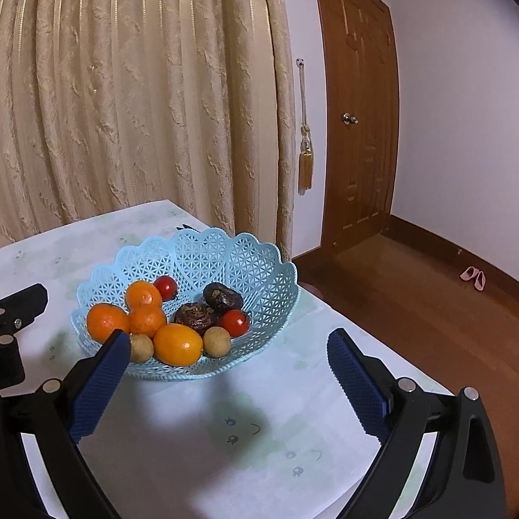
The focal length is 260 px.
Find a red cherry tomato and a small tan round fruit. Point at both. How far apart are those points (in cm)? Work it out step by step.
Red cherry tomato: at (235, 322), depth ≈ 23.2 cm
Small tan round fruit: at (216, 339), depth ≈ 21.3 cm
Offset across the image ≈ 1.9 cm
Depth offset = 23.2 - 21.3 = 1.9 cm
Total distance = √(offset across the image² + depth offset²) = √(1.9² + 1.9²) = 2.7 cm
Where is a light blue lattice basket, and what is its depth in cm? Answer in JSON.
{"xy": [195, 257], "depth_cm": 32.6}
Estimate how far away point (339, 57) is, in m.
1.040
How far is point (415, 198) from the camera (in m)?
1.755
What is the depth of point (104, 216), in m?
0.554
